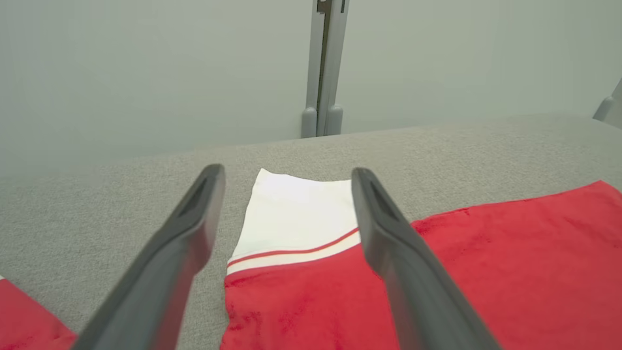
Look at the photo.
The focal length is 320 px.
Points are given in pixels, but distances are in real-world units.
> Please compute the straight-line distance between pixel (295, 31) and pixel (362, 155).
~16.2 in
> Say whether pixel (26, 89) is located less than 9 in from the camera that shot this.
no
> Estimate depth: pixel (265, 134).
It's roughly 31.8 in from the lens.
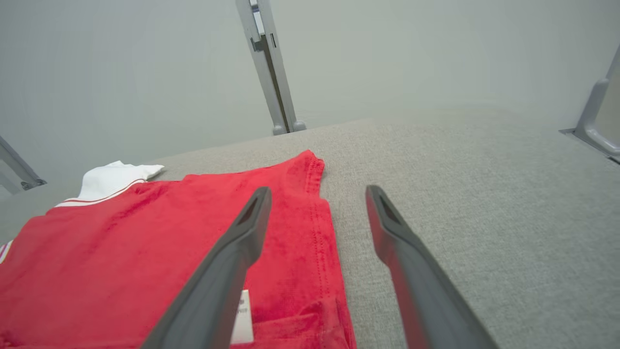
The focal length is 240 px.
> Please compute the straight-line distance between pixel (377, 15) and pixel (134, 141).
~34.1 in
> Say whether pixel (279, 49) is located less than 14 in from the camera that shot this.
no
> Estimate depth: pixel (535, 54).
It's roughly 25.8 in from the lens.
